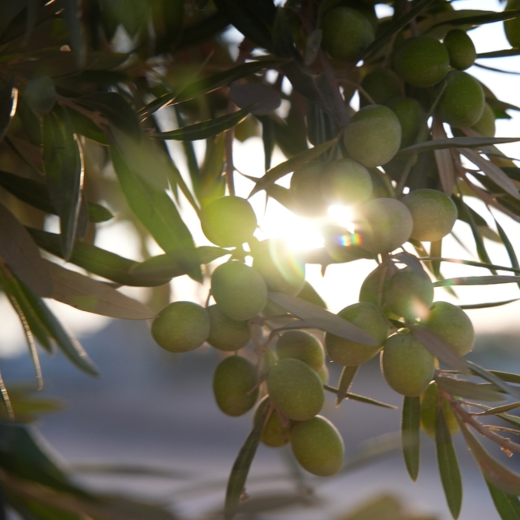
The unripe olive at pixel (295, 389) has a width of 19 mm.
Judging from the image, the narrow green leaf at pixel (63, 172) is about 52 mm long.
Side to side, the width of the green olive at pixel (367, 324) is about 18 mm.
